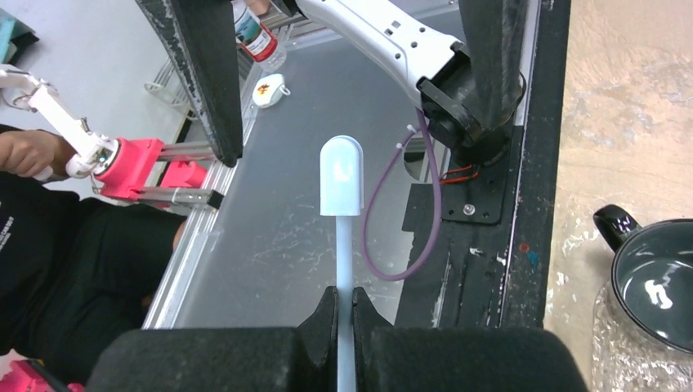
Query: I need to know which of point (673, 38) and point (223, 175) is farther from the camera. Tell me briefly.
Result: Comparing point (673, 38) with point (223, 175), the object at greater depth is point (223, 175).
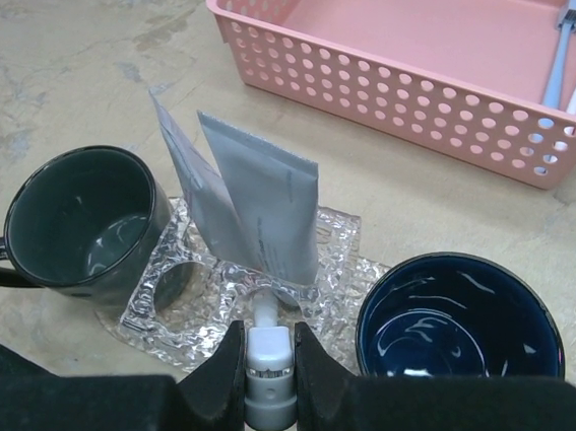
Query: I need to know which of point (339, 278) and point (270, 235) is farther from the camera. Tell me briefly.
Result: Comparing point (339, 278) with point (270, 235), the object at greater depth is point (339, 278).
